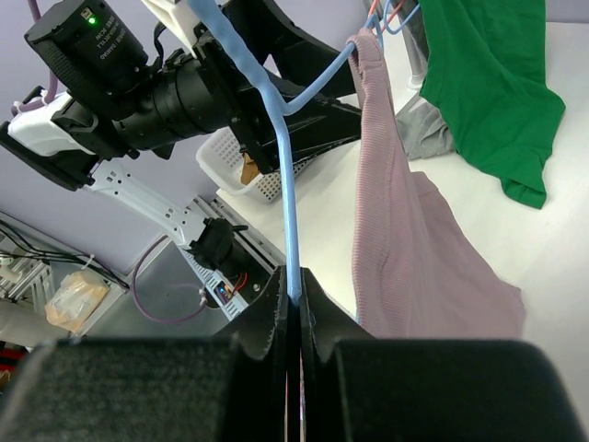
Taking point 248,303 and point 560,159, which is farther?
point 248,303

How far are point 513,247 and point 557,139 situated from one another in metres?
0.209

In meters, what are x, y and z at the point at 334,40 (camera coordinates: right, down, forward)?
(0.103, -0.521, 1.013)

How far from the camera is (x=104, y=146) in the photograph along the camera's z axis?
1.055 ft

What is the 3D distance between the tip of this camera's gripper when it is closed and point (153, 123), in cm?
20.0

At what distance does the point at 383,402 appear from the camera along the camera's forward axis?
0.030 metres

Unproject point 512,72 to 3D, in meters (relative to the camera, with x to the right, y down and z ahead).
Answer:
(0.356, -0.254, 0.593)

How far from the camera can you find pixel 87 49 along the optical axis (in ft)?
0.768

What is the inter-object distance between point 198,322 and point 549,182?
67.9 centimetres

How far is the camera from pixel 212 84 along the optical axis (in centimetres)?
22.3

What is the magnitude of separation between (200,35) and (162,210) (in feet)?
1.402

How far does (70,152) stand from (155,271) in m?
0.460

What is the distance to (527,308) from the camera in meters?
0.476

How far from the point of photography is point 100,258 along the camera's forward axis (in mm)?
903

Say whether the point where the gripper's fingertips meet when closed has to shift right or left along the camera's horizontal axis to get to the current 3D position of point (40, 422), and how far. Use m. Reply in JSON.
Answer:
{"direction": "left", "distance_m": 0.019}

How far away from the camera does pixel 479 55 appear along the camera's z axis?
20.70 inches

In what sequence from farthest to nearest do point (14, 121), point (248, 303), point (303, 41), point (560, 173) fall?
point (248, 303) > point (560, 173) > point (14, 121) > point (303, 41)

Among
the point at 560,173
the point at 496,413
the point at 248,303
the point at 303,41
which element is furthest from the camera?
the point at 248,303

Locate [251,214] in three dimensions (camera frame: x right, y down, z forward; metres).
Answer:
(-0.108, -0.025, 0.841)

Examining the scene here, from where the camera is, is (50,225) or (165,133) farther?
(50,225)

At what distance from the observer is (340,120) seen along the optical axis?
0.240 metres

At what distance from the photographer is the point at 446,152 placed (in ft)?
2.169

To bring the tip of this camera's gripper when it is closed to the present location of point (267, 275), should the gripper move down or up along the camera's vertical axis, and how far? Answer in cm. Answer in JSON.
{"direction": "down", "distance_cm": 8.1}

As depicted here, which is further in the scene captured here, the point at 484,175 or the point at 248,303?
the point at 248,303

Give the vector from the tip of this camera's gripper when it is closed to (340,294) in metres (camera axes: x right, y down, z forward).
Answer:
(0.074, 0.100, 0.472)

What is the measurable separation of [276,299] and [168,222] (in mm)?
551

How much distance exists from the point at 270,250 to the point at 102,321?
492 millimetres
